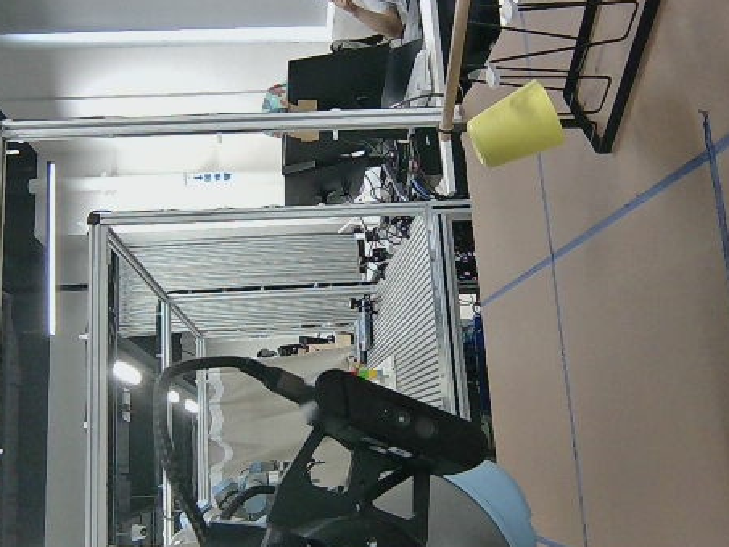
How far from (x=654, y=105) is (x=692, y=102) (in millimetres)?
70

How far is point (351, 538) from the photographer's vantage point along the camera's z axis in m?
0.30

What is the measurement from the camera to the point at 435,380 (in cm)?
214.2

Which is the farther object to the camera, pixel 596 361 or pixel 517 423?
pixel 517 423

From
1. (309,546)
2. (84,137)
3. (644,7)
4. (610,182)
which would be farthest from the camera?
(84,137)

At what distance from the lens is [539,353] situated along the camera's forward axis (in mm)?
1119

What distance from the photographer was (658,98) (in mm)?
740

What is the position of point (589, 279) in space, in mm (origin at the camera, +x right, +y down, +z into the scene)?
(276, 7, 930)

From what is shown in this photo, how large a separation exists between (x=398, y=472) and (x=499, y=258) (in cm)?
94.8

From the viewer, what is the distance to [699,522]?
70.7 cm

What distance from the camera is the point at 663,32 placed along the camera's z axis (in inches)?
28.46

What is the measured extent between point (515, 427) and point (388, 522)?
97.6 cm

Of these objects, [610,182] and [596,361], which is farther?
[596,361]

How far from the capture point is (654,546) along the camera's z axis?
79.9 cm

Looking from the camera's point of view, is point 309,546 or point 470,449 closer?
point 309,546

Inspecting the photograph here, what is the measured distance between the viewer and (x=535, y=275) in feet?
3.69

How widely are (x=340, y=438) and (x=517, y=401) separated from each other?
918mm

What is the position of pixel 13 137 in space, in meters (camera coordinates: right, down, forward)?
(-0.668, -0.259, 1.387)

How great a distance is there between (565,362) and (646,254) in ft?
0.92

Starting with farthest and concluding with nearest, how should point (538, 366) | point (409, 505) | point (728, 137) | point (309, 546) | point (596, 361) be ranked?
point (538, 366), point (596, 361), point (728, 137), point (409, 505), point (309, 546)

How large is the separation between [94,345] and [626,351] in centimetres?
147.7

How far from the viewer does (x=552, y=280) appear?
3.470 feet

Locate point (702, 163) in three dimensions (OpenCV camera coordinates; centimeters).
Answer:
(29.7, -9.7, 67.1)
